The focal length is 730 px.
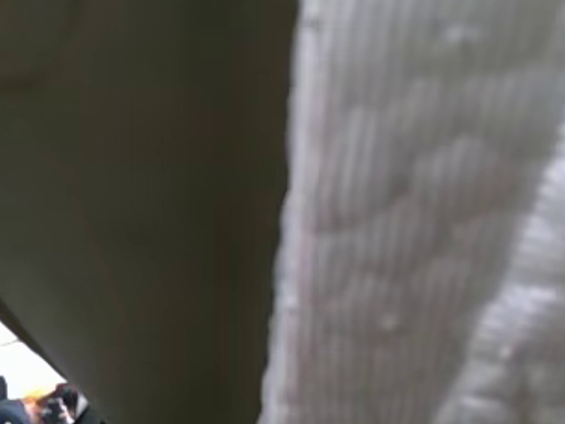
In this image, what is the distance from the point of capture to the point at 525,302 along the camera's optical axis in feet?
0.212

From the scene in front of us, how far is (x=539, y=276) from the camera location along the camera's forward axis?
64mm

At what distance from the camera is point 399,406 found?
0.070m

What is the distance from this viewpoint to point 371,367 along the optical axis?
0.069 m

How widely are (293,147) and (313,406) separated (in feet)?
0.083

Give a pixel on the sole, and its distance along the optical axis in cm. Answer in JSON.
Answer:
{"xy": [562, 221], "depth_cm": 6.2}

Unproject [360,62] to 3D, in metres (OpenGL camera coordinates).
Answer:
(0.006, 0.012, -0.060)

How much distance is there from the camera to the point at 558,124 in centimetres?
6.1

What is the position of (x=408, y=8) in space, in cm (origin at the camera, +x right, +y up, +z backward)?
(1.0, 1.6, -5.9)

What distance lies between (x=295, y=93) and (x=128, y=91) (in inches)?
0.64

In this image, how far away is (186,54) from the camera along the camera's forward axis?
0.221 ft

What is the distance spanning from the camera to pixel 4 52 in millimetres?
70

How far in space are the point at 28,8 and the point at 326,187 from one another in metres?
0.031

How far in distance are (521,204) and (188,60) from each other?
0.033 metres

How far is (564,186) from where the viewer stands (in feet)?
0.203
